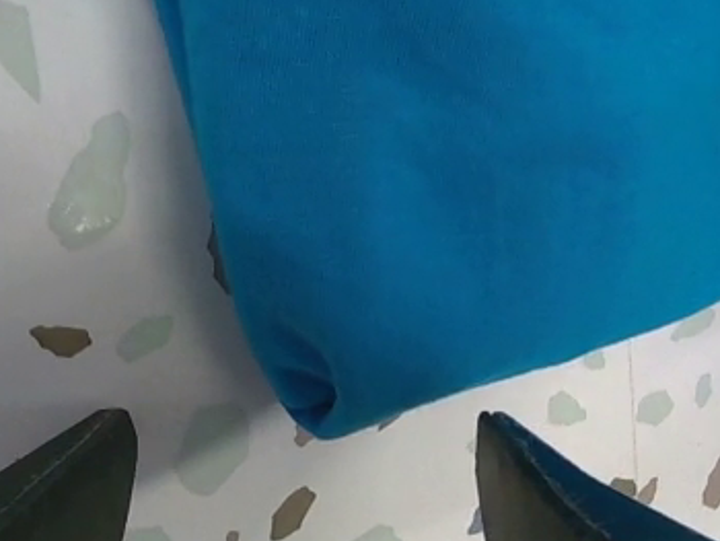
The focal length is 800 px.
Q1. i need the depth for the spot at pixel (124, 498)
1. 5in
2. 11in
A1. 1. 5in

Q2. Which one is farther, camera-wise: the spot at pixel (173, 449) or the spot at pixel (136, 75)?
1. the spot at pixel (136, 75)
2. the spot at pixel (173, 449)
A2. 2. the spot at pixel (173, 449)

Q3. how far apart the spot at pixel (110, 472) and the spot at pixel (116, 367)
A rough figure will do.
A3. 1in

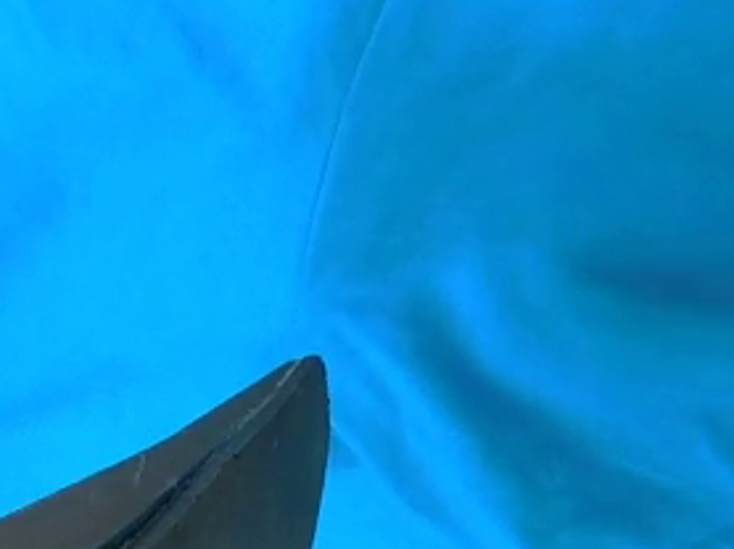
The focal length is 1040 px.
Q4. i need the depth for the spot at pixel (624, 492)
1. 14in
2. 27in
3. 49in
4. 8in
A4. 4. 8in

Q5. how far apart the spot at pixel (624, 492) and the spot at pixel (225, 223)
A rough figure will do.
A5. 4in

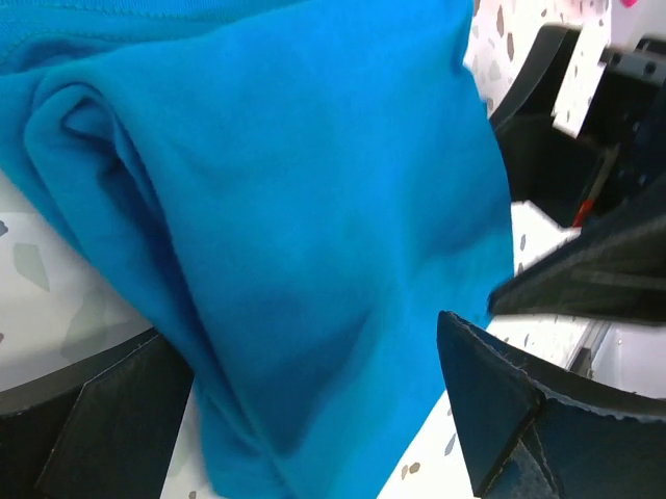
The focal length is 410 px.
Q6. i need the depth for the spot at pixel (229, 351)
1. 2in
2. 5in
A6. 2. 5in

Q7. how far apart the spot at pixel (357, 253) and the spot at pixel (592, 299)
1. 6in
2. 10in
3. 3in
4. 4in
A7. 4. 4in

